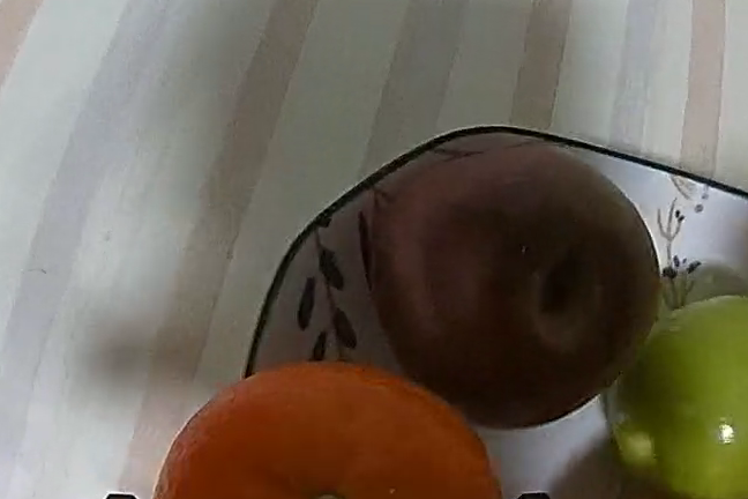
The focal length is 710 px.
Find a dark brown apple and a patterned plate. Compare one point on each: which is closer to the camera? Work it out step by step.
Dark brown apple: at (514, 272), depth ~ 13.2 cm
Patterned plate: at (719, 240), depth ~ 19.4 cm
Comparison: 13.2 < 19.4
Answer: dark brown apple
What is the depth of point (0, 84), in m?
0.185
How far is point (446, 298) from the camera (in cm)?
13.8
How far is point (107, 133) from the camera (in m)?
0.189
